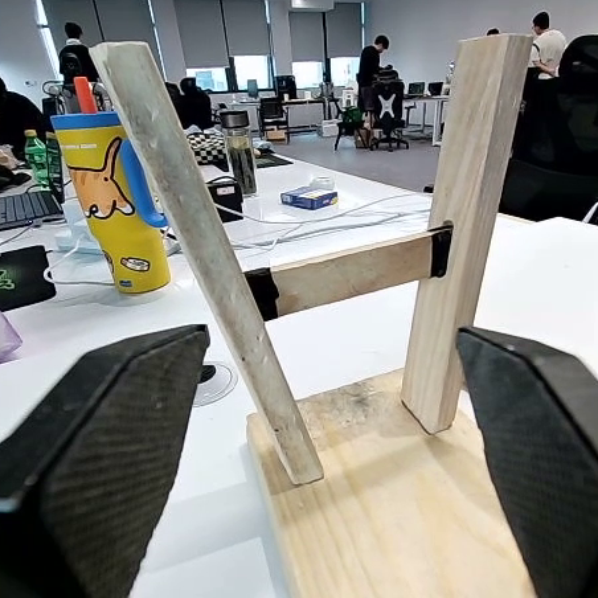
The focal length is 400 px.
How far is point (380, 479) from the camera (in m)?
0.226
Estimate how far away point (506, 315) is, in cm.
41.2
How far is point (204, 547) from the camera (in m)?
0.217
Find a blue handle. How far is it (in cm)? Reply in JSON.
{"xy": [150, 217], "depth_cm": 47.2}
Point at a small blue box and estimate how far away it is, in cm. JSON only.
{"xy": [306, 197], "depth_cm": 83.3}
